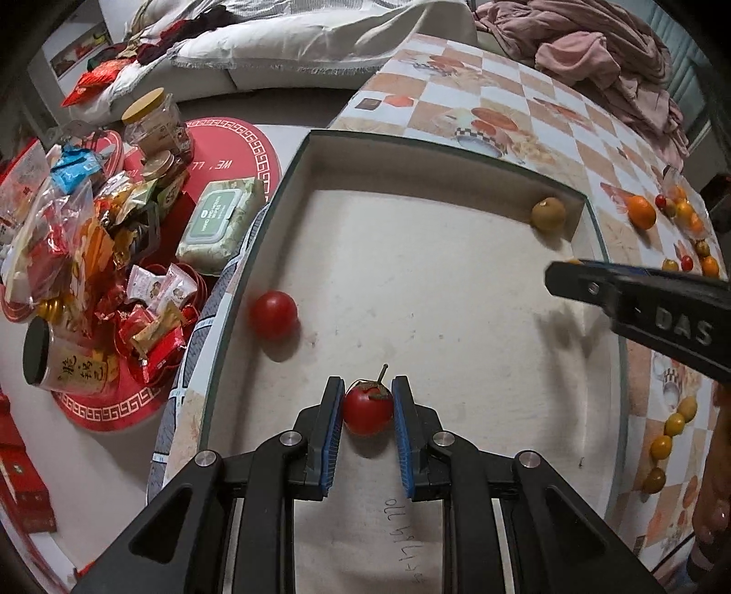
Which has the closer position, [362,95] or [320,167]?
[320,167]

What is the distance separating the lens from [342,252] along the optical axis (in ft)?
0.526

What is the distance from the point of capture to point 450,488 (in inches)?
2.30

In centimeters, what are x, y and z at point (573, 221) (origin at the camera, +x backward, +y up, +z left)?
(-16.7, 7.0, -15.8)

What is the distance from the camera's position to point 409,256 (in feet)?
0.527

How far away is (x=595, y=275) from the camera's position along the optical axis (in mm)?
96

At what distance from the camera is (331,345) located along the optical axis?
0.141m

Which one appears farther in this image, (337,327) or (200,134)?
(200,134)

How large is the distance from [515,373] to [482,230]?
0.094 meters

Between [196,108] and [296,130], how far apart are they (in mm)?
814

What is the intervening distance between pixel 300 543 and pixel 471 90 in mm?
443

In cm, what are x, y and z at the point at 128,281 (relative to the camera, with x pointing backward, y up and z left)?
(-30.1, 4.5, 35.4)

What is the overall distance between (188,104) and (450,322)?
1949 mm

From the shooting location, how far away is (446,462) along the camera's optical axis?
0.070 m

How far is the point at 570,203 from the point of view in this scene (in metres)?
0.159

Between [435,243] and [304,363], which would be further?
[435,243]

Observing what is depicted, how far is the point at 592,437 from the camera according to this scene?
118mm
